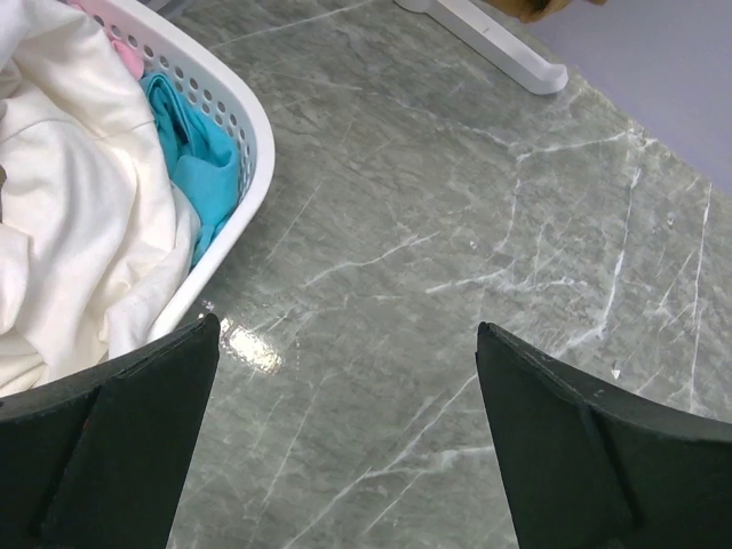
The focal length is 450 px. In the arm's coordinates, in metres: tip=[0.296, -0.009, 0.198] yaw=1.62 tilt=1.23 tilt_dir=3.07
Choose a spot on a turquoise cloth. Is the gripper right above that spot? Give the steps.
Turquoise cloth: at (201, 154)
Spot straight below the gripper: (270, 380)
Gap right in the picture ≈ -0.064 m
Gap up in the picture ≈ 0.139 m
Picture right, in the arm's axes = (cos(yaw), sin(yaw)) = (cos(1.62), sin(1.62)) = (-0.049, 0.999)
Picture up, in the arm's axes = (-sin(yaw), cos(yaw)) = (-0.999, -0.049)
Move = gap right × picture right + gap up × picture up = -0.064 × (-0.049, 0.999) + 0.139 × (-0.999, -0.049) = (-0.136, -0.071) m
Target = tip + move = (0.296, -0.009) + (-0.136, -0.071) = (0.160, -0.080) m
Distance to move = √((-0.136)² + (-0.071)²) = 0.153 m
Lined up (within 0.02 m)? 0.153 ≥ 0.02, so no
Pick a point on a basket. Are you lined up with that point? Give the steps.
Basket: at (214, 90)
Spot straight below the gripper: (270, 380)
Gap right in the picture ≈ -0.061 m
Gap up in the picture ≈ 0.170 m
Picture right, in the arm's axes = (cos(yaw), sin(yaw)) = (cos(1.62), sin(1.62)) = (-0.049, 0.999)
Picture up, in the arm's axes = (-sin(yaw), cos(yaw)) = (-0.999, -0.049)
Move = gap right × picture right + gap up × picture up = -0.061 × (-0.049, 0.999) + 0.170 × (-0.999, -0.049) = (-0.167, -0.069) m
Target = tip + move = (0.296, -0.009) + (-0.167, -0.069) = (0.129, -0.078) m
Distance to move = √((-0.167)² + (-0.069)²) = 0.181 m
Lined up (within 0.02 m)? 0.181 ≥ 0.02, so no
